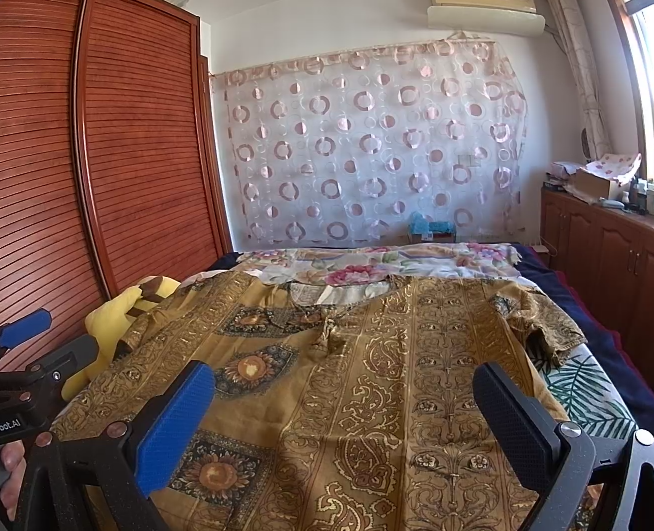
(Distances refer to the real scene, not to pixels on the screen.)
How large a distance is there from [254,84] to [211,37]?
68.8 cm

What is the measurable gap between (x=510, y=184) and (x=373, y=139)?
1.01 m

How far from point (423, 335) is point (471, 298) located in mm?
122

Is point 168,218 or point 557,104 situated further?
point 557,104

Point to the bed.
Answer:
(620, 384)

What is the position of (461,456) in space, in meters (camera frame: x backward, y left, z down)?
(-0.185, -0.100, 0.143)

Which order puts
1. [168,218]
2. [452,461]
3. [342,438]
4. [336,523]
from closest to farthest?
[336,523], [452,461], [342,438], [168,218]

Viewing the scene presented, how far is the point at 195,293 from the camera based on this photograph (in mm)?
512

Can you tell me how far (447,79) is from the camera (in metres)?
1.73

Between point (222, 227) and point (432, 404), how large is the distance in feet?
4.69

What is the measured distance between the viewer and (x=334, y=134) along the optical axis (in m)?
2.04

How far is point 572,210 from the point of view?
1.42 m

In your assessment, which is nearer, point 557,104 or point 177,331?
point 177,331

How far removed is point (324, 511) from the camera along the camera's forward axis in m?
0.16

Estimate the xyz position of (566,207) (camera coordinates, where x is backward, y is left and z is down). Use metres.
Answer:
(-1.498, -1.486, -0.386)

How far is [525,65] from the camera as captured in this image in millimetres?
1537

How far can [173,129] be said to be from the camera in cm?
109.5

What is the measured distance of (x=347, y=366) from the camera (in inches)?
12.51
